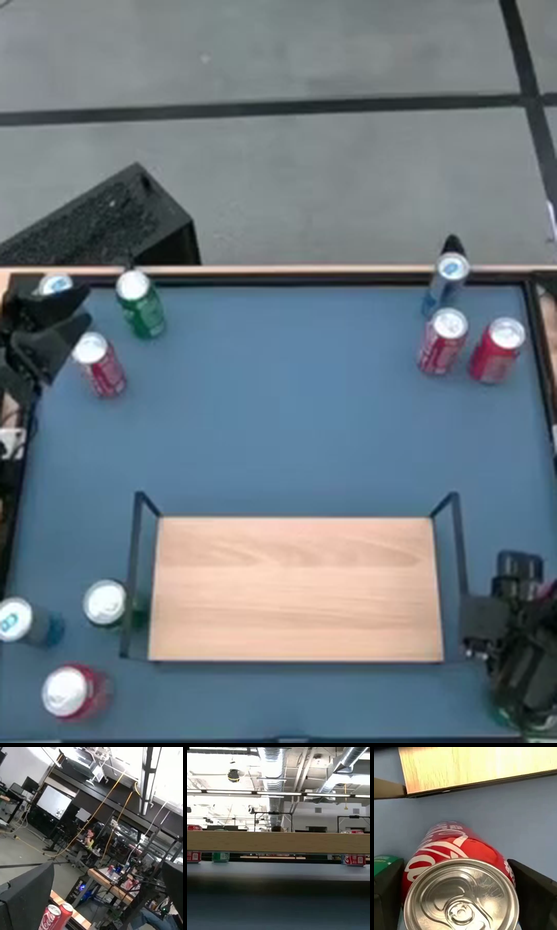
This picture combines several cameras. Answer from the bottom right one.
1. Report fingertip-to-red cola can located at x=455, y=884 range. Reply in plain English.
Approximately 4 cm.
